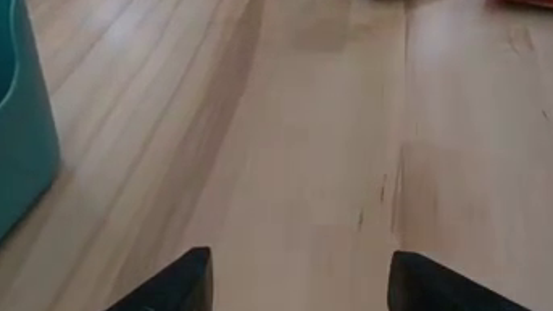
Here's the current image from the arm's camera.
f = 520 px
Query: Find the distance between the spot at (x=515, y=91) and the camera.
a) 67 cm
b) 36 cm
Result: b
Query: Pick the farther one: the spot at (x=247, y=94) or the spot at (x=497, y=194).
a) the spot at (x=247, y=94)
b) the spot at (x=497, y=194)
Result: a
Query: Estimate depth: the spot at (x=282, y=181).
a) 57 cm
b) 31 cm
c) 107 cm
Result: b
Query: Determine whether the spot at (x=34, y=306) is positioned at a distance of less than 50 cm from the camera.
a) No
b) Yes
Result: b
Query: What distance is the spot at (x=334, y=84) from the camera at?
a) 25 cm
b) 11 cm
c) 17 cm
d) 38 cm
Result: d
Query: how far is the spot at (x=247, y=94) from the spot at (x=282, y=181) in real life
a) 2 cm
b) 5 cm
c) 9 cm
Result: c
